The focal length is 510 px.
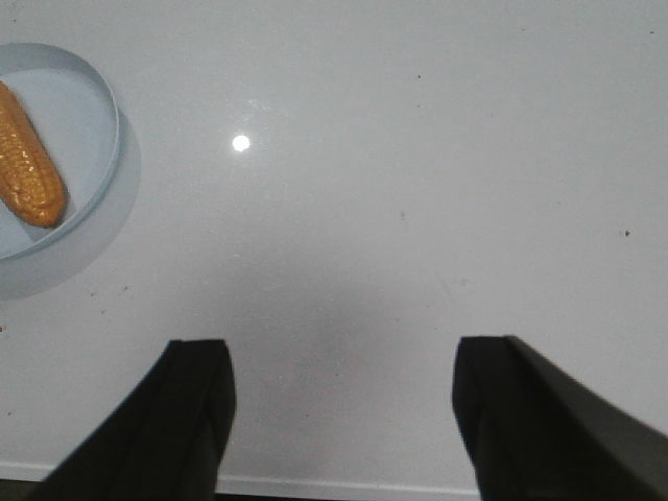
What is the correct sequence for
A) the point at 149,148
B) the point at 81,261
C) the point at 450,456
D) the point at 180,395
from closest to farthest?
1. the point at 180,395
2. the point at 450,456
3. the point at 81,261
4. the point at 149,148

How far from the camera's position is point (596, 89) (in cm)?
39.1

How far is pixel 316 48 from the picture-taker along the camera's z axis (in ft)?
1.369

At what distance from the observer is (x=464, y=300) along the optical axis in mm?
340

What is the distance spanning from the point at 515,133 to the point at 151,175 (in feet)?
0.889

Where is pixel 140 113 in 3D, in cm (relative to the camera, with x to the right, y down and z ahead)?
(-14.9, -9.8, 40.4)

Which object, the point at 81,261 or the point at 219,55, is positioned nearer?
the point at 81,261

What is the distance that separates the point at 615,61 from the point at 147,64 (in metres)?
0.368

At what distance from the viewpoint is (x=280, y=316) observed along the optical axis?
0.342 m

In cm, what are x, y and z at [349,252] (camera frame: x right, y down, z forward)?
(1.3, 0.9, 35.6)

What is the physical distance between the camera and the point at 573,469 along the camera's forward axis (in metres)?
0.075

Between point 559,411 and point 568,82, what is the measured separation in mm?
372

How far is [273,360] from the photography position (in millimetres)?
333

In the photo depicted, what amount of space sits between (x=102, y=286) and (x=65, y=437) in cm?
9.7

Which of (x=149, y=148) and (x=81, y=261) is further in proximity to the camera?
(x=149, y=148)

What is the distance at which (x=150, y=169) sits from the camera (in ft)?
1.266

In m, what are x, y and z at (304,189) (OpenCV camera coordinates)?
(-0.019, -0.036, 0.374)

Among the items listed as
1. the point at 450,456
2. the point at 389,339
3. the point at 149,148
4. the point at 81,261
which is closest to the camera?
the point at 450,456

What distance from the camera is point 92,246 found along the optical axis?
367 millimetres

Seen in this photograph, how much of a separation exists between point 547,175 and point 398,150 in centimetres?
10.7

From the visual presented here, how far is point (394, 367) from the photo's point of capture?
1.074 feet

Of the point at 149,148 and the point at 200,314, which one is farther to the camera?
the point at 149,148
